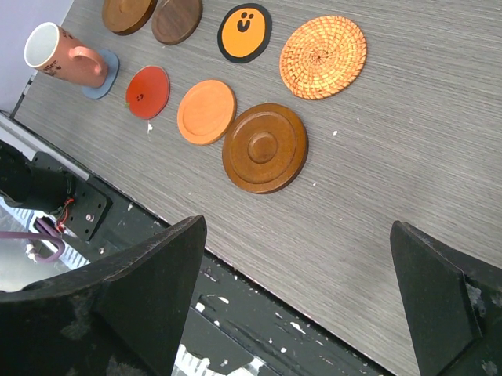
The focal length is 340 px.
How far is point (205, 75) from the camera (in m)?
0.47
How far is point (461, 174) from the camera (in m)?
0.33
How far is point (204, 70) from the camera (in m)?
0.47
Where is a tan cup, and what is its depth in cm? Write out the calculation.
Position in the image: (58, 55)
Endpoints: (58, 77), (76, 38)
Apparent size = √((76 − 58)² + (77 − 38)²) = 43 px
True size ≈ 6.1 cm
Distance = focal length × true size / apparent size = 340 × 6.1 / 43 = 48.2 cm
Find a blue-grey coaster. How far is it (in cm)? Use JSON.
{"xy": [95, 93], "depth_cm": 53.9}
